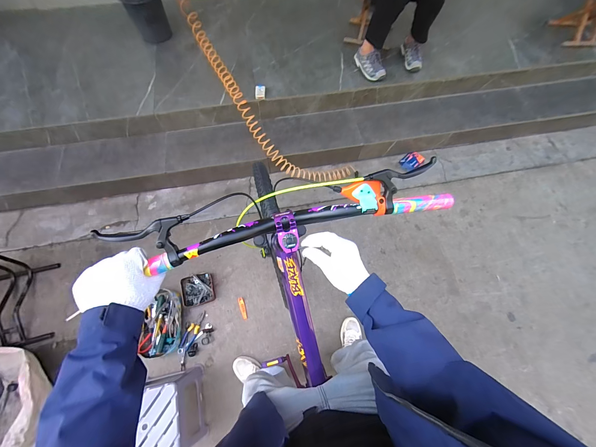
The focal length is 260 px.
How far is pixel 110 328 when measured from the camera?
0.372m

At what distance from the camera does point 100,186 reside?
4.797ft

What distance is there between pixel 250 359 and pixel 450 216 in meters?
1.339

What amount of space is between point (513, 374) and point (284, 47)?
218.3cm

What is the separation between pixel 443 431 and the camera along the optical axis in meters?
0.258

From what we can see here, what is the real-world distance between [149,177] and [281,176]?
2.424ft

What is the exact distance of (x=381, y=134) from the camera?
160.4 cm

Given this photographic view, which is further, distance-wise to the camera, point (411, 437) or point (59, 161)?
point (59, 161)

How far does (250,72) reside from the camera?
5.143 feet

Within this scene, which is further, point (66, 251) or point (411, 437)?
point (66, 251)

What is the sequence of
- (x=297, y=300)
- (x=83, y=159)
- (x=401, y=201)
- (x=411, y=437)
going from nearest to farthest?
1. (x=411, y=437)
2. (x=401, y=201)
3. (x=297, y=300)
4. (x=83, y=159)

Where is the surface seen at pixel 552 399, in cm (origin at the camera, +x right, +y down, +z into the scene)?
(115.9, 80.4, 118.4)

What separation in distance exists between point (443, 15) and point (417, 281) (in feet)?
5.434

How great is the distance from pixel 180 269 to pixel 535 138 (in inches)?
91.24

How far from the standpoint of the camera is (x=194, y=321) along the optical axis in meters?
1.296

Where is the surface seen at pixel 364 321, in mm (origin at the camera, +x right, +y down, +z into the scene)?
(123, 180, 479)

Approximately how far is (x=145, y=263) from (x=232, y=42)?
1.706m

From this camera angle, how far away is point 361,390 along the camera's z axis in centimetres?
61.0

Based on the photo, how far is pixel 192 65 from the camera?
5.137 feet

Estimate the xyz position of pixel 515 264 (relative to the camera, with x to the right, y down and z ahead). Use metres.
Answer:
(1.172, 0.224, 1.405)

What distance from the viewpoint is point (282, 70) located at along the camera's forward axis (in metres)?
1.596

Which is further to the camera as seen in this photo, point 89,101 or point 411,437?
point 89,101

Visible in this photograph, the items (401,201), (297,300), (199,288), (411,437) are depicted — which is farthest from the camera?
(199,288)
